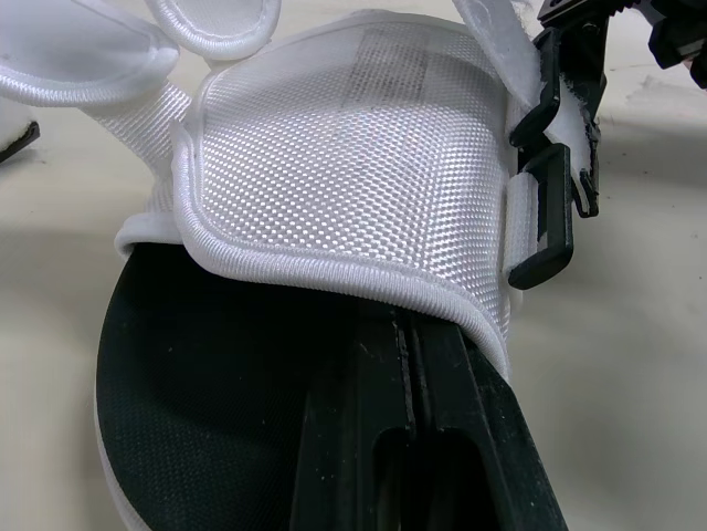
1. Checking: how far is the spot at column 499, row 136 from my camera right now?
~100 mm
2. Of the spot at column 550, row 222 and the spot at column 208, row 118, which has the smaller depth?
the spot at column 550, row 222
3. How far is it from the spot at column 208, row 118 over to the spot at column 499, row 136?
~70 mm
4. How far does the camera sit from the spot at column 175, row 399?
~97 mm
